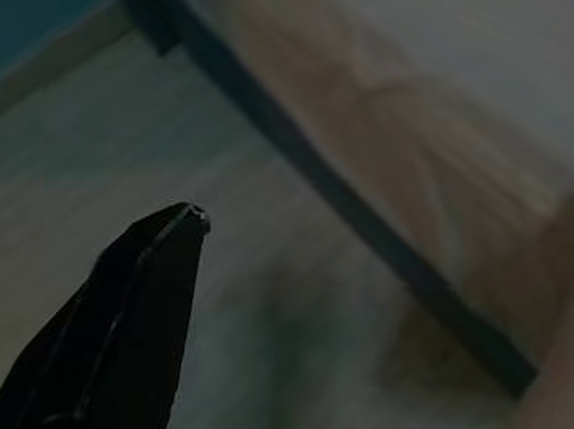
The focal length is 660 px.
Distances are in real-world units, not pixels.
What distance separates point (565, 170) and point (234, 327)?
21.55 inches

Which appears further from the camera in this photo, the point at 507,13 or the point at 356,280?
the point at 356,280

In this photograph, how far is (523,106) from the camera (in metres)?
0.392

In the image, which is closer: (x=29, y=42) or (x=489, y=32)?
(x=489, y=32)

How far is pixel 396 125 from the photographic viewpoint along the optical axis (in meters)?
0.509

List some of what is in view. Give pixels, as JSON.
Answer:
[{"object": "floor", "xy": [79, 239]}]

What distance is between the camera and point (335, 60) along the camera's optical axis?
533 mm

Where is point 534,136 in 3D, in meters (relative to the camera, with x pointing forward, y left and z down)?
(0.392, -0.154, -0.048)

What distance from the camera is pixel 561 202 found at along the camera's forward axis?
15.51 inches

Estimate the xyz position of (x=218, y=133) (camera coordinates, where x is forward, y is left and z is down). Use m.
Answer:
(0.970, 0.099, -0.120)

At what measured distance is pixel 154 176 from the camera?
95.3 cm

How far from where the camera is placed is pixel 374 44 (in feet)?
1.542

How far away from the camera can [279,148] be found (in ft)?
3.103

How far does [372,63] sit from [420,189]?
11.3 cm

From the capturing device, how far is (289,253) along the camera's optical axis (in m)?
0.871

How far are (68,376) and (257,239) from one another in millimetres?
810

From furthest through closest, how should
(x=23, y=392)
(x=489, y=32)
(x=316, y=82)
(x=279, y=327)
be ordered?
(x=279, y=327) → (x=316, y=82) → (x=489, y=32) → (x=23, y=392)

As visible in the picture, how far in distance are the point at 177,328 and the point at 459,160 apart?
39.4 centimetres
